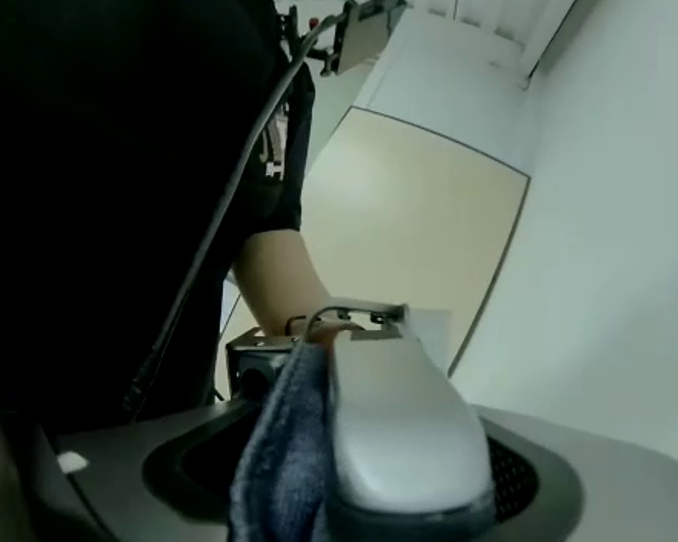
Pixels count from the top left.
Input: I need the actual distance from pixel (472, 224) to pixel (526, 258), not the on-screen one. Answer in cm. Number only.
Output: 27.5
Input: i need the depth for pixel (417, 246)
Answer in cm. Number only.
Output: 86.4
Input: Which object has the greater depth, pixel (526, 258) or pixel (525, 128)?
Output: pixel (525, 128)
Input: Report the depth value at pixel (472, 224). Answer in cm. Number only.
Output: 82.6
Input: At what distance from the camera does pixel (339, 226) appear? Answer in cm. Number only.
Output: 94.0
Input: Pixel (454, 194): more than 44 cm from the lens or not? Return a boolean.
Output: true
Input: depth from camera for pixel (461, 220)
Answer in cm. Number only.
Output: 83.9
Input: Give an estimate of the distance between pixel (454, 194) and pixel (525, 128). Answer in cm. Number only.
Output: 80.8
